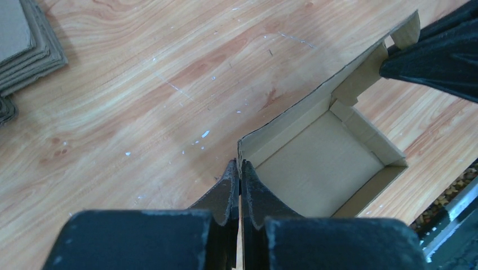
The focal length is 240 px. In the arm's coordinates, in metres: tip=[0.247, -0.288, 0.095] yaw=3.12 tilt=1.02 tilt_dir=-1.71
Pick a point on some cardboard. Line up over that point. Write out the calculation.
Cardboard: pixel (327, 162)
Where the gripper would land: (225, 165)
Offset right in the image ~ 0.098 m
Offset up in the image ~ 0.004 m
Image right, in the arm's axes = (cos(yaw), sin(yaw)) = (cos(3.12), sin(3.12)) = (-1.000, 0.022)
Image up, in the arm's axes = (-sin(yaw), cos(yaw)) = (-0.022, -1.000)
Move = offset right * image right + offset up * image up = 0.098 * (-1.000, 0.022) + 0.004 * (-0.022, -1.000) = (-0.098, -0.002) m
Goal = tip + move = (0.247, -0.288) + (-0.098, -0.002) = (0.149, -0.290) m
Distance to move = sqrt((-0.098)**2 + (-0.002)**2) = 0.098 m
Lined up already (within 0.02 m)? 0.098 >= 0.02, so no
